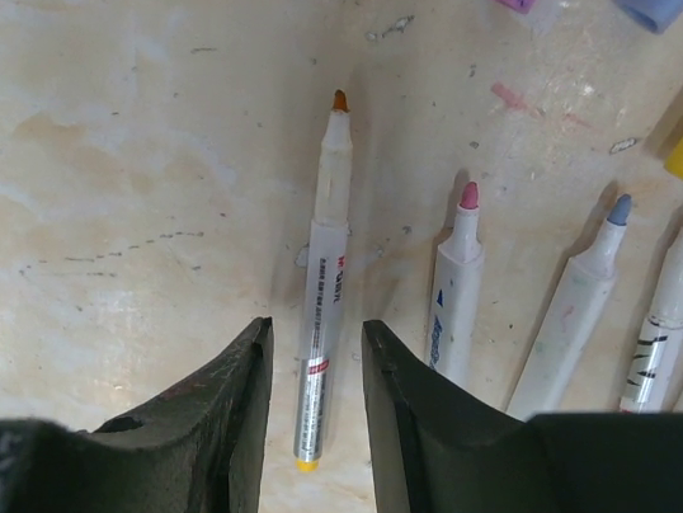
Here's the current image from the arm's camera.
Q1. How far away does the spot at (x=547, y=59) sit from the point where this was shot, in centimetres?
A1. 11.3

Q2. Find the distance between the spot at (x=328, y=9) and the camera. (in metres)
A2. 0.113

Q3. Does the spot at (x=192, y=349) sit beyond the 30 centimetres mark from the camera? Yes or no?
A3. No

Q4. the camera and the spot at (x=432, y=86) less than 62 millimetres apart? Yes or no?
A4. No

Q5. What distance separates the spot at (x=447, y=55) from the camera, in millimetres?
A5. 115

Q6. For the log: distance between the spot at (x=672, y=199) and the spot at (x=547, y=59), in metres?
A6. 0.049

